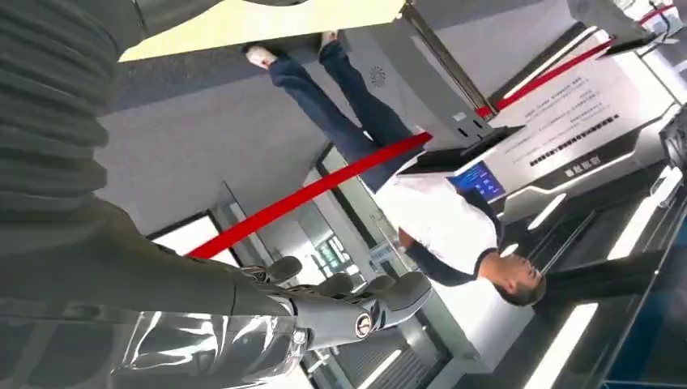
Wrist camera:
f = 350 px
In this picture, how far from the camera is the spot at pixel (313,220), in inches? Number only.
173.0
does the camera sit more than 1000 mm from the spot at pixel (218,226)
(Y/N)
Y
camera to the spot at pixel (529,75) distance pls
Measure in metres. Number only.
5.492
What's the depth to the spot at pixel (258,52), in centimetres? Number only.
163.2
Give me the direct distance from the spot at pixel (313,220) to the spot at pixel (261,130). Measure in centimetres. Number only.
215.0
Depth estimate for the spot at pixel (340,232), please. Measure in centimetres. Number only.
409.5
